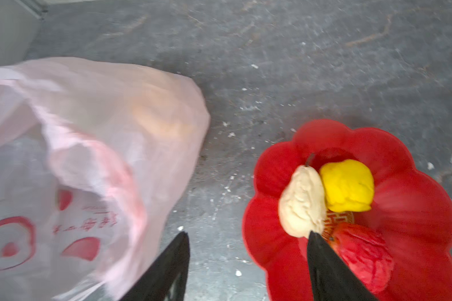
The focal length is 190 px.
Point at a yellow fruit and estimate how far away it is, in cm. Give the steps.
Pixel: (347, 179)
Opposite edges: (324, 191), (373, 182)
Size in pixels = sqrt((373 - 324)^2 + (191 - 182)^2) = 50 px
Real size: about 6.1 cm
Distance from the camera = focal length * real size / size in pixels = 190 * 6.1 / 50 = 23.2 cm
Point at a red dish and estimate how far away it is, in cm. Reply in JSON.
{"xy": [412, 214], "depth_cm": 25.0}
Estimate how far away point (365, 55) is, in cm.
36.6
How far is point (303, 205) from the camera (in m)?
0.241
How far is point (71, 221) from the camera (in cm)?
29.5
